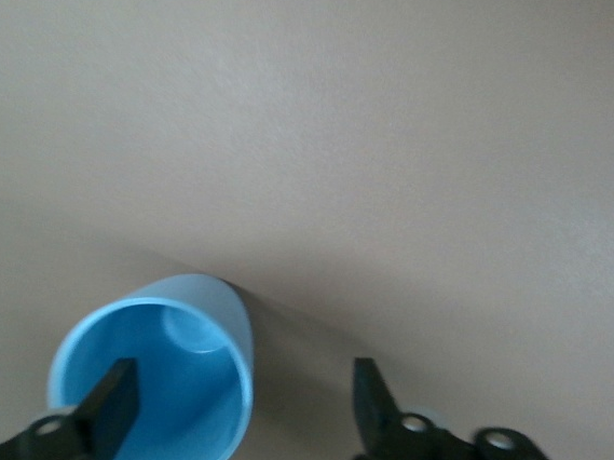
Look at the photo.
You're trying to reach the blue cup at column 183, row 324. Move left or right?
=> left
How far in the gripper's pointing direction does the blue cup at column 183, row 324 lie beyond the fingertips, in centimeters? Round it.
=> 9 centimeters
